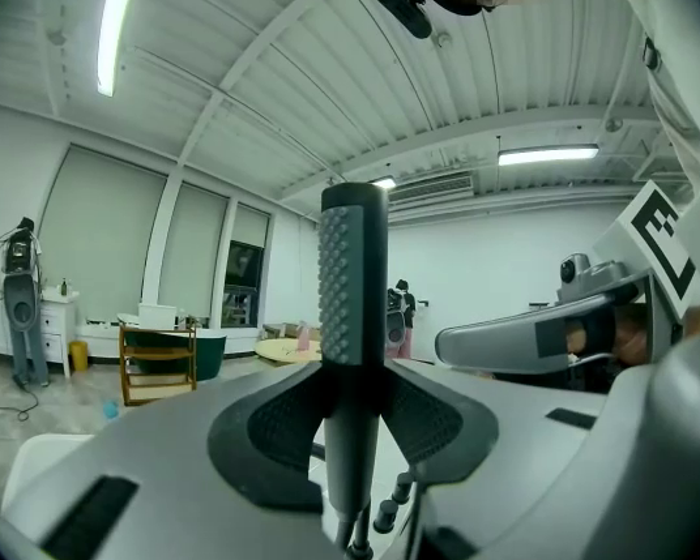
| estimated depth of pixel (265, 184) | 2.78 meters |
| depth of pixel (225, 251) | 2.56 meters |
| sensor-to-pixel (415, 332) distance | 3.13 meters |
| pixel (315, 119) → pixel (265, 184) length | 1.56 meters |
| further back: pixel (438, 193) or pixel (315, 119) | pixel (438, 193) |
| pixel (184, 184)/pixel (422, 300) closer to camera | pixel (184, 184) |
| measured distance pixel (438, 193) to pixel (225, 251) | 3.15 meters |
